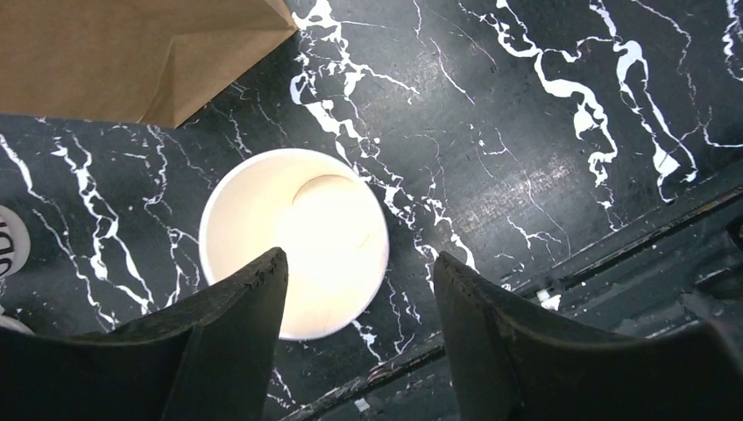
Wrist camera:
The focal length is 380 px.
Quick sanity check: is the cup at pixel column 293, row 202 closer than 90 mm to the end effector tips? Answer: no
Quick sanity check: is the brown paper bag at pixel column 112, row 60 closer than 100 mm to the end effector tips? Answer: no
